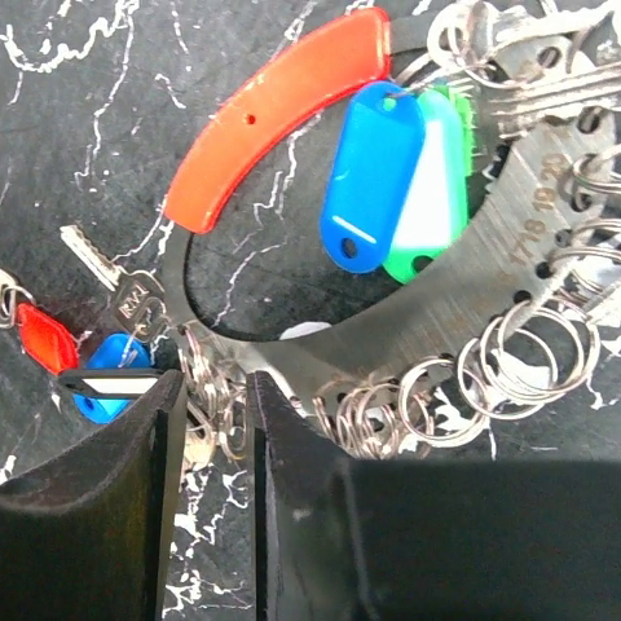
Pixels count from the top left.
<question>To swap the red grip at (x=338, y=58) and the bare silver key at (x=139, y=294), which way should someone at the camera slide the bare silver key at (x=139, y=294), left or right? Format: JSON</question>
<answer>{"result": "right"}</answer>
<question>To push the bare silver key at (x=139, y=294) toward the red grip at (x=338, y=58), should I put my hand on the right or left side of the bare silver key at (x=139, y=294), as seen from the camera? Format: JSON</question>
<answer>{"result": "left"}</answer>
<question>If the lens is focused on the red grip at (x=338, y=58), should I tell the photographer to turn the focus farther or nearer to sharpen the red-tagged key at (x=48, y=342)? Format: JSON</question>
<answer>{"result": "farther"}</answer>
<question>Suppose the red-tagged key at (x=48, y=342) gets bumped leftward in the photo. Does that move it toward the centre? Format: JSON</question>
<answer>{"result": "no"}</answer>
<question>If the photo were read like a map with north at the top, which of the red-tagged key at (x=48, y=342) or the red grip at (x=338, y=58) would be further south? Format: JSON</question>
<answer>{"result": "the red-tagged key"}</answer>
